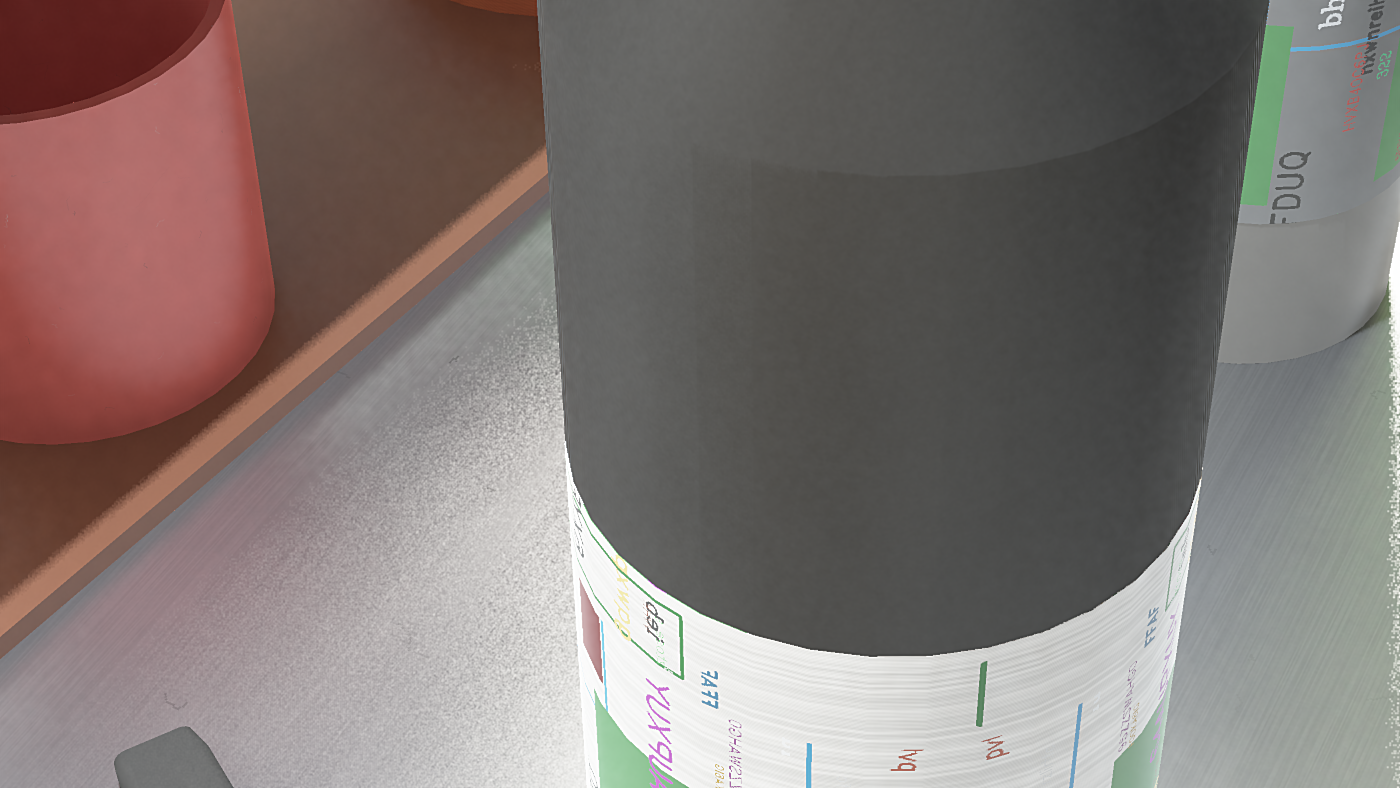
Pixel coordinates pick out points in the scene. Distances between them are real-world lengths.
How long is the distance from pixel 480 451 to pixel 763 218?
1.002 feet

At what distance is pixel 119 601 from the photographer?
583mm

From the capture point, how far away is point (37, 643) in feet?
1.885

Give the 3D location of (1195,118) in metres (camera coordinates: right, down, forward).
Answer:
(0.056, -0.031, 0.319)

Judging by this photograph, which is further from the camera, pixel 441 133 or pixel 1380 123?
pixel 441 133

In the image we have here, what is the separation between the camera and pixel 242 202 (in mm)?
608

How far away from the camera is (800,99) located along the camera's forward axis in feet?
1.008

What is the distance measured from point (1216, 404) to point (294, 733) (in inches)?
8.44

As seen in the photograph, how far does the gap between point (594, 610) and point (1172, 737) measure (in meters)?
0.196

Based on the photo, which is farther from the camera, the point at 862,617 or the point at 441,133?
the point at 441,133

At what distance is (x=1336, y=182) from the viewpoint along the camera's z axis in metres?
0.601

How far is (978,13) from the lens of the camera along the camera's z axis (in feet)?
0.995

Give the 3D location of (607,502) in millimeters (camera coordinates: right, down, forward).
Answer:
(-12, 14, 370)

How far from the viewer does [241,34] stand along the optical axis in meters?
0.723

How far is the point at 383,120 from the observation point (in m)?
0.695

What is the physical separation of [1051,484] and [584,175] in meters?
0.068

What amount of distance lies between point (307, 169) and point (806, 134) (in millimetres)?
389

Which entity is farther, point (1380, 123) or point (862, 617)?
point (1380, 123)

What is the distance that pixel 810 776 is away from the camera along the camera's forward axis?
0.377 meters

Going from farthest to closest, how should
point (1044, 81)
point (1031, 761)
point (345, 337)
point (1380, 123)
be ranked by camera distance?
point (345, 337) > point (1380, 123) > point (1031, 761) > point (1044, 81)

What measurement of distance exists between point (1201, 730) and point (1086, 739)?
0.176 m

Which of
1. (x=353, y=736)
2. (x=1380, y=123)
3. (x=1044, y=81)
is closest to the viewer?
(x=1044, y=81)

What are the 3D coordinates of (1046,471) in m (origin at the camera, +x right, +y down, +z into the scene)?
(0.042, 0.009, 0.342)
